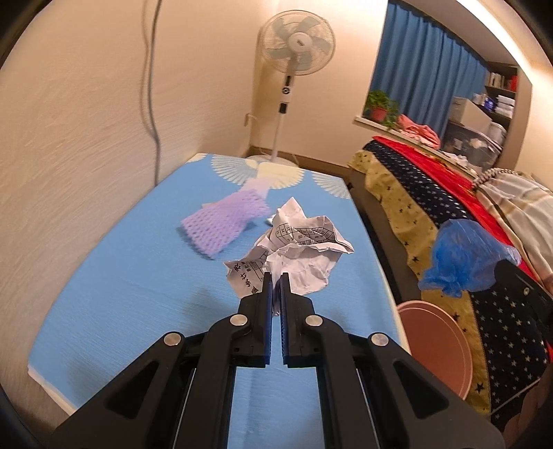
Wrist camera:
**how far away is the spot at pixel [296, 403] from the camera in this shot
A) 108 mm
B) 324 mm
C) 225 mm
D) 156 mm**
D

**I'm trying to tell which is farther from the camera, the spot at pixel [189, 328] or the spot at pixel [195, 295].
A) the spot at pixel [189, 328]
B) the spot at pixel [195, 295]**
B

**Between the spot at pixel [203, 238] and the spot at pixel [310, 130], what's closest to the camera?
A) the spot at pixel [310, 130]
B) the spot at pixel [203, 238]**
B

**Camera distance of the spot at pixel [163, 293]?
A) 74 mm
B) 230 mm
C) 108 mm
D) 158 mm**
B

